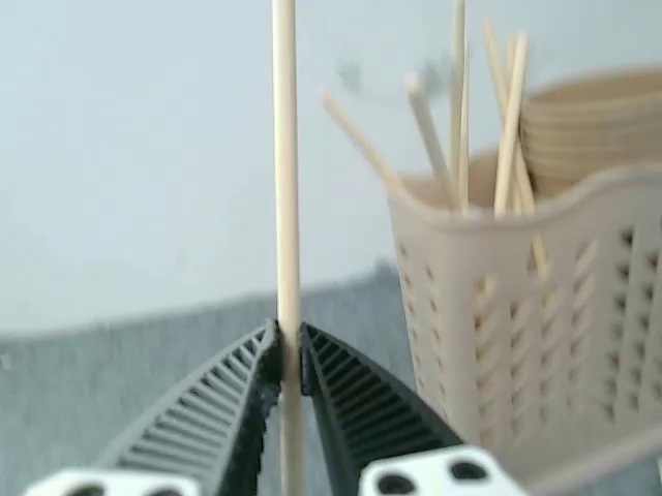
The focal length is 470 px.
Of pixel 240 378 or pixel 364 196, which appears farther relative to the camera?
pixel 364 196

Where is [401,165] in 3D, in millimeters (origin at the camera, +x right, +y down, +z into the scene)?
(70, -82, 455)

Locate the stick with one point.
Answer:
[284, 155]

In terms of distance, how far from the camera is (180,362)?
392mm

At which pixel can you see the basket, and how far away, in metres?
[538, 311], 0.210 metres

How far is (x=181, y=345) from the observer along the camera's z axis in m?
0.415

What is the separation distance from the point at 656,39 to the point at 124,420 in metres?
0.536

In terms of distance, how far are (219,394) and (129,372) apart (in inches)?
13.42

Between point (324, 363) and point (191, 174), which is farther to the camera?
point (191, 174)

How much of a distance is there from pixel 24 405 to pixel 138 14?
1.095 feet

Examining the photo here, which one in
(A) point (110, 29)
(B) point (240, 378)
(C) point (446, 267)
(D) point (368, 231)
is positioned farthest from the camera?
(D) point (368, 231)

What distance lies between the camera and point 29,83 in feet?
1.342

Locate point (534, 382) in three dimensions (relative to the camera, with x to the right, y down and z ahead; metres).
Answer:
(0.099, 0.064, 0.226)

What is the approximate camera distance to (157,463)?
7.8cm

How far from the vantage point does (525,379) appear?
224mm

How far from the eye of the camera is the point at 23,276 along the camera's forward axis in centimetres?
49.7

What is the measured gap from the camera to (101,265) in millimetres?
494

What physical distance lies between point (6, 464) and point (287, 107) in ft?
1.135

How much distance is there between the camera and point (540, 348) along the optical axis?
0.719ft
